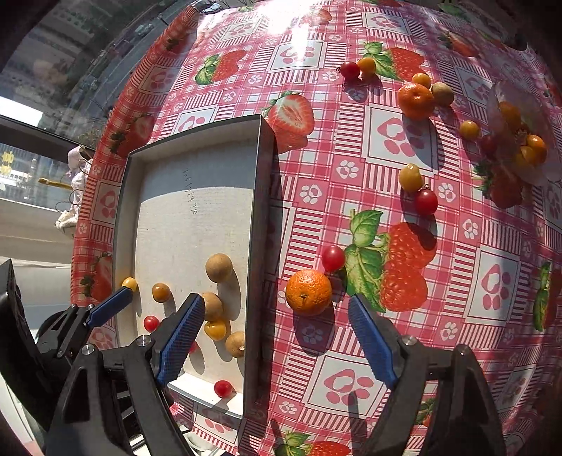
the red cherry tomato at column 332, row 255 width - 0.019 m.
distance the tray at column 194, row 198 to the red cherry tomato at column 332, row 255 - 0.156 m.
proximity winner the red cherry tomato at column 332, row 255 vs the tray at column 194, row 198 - The red cherry tomato.
